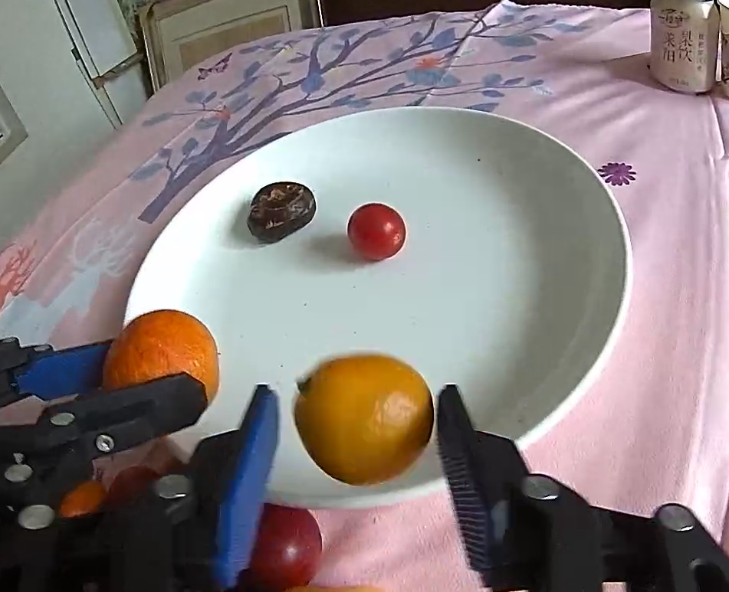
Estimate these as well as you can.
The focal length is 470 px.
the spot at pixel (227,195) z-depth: 30 centimetres
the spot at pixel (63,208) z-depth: 42 centimetres
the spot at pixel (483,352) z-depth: 20 centimetres
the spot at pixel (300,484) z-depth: 16 centimetres
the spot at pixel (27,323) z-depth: 31 centimetres
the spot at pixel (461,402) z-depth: 11 centimetres
